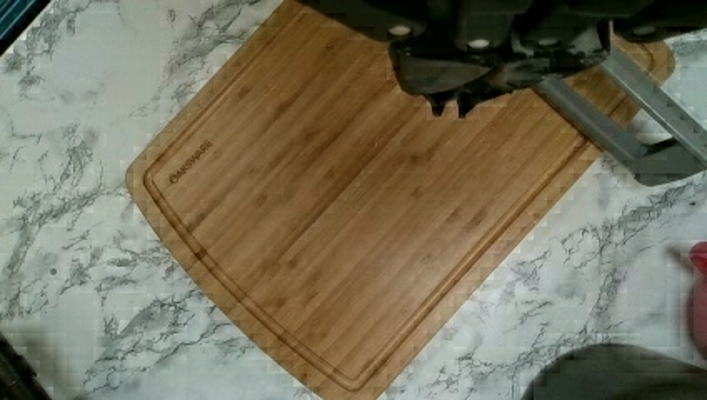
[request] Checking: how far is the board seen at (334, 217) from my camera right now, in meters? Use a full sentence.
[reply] Measured from the camera, the board seen at (334, 217) is 0.438 meters away.
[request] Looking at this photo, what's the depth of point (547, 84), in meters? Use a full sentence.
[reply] Point (547, 84) sits 0.413 meters from the camera.
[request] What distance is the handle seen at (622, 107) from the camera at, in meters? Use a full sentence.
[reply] The handle seen at (622, 107) appears at a camera distance of 0.418 meters.
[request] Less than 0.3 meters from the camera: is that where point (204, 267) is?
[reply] no
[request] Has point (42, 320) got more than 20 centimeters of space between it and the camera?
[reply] yes
